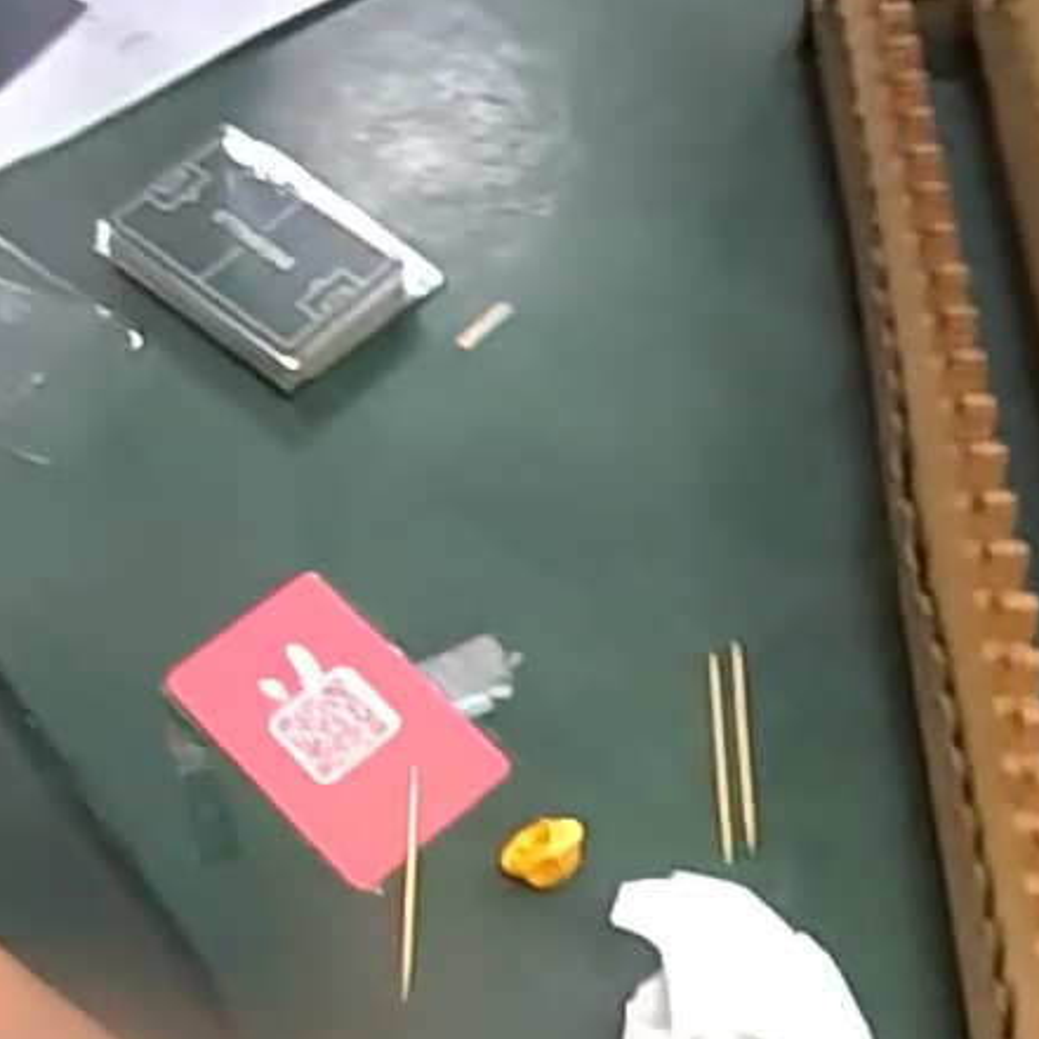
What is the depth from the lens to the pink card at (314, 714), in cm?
42.2
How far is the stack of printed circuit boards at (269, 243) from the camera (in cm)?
49.4
